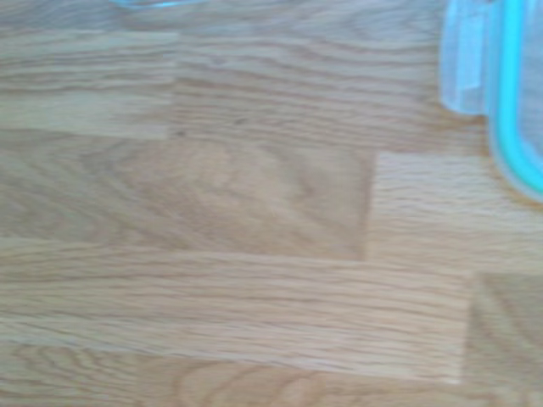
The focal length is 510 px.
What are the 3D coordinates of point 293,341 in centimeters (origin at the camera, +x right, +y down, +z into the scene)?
(0.7, 6.3, 23.7)

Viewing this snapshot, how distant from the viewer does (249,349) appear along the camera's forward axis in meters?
0.238

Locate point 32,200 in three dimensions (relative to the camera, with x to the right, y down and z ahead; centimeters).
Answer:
(-11.8, -0.3, 24.7)

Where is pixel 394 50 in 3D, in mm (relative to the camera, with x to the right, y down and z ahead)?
(53, -72, 236)

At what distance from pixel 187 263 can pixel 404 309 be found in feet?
0.338

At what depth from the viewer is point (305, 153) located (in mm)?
238

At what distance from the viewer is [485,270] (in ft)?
0.757

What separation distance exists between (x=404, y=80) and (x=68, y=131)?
161mm

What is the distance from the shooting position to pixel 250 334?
0.238 m

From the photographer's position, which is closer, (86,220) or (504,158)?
(504,158)

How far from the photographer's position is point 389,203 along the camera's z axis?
23.4 cm

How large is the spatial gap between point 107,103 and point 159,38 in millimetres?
40

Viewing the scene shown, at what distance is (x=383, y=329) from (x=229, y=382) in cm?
7.6

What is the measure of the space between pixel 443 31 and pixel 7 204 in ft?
0.727

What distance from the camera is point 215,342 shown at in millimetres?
239

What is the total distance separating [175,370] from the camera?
240 mm

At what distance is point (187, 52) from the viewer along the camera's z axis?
0.243 meters

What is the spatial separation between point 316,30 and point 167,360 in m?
0.170

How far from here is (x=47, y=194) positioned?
247 millimetres

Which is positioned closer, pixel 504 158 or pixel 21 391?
pixel 504 158
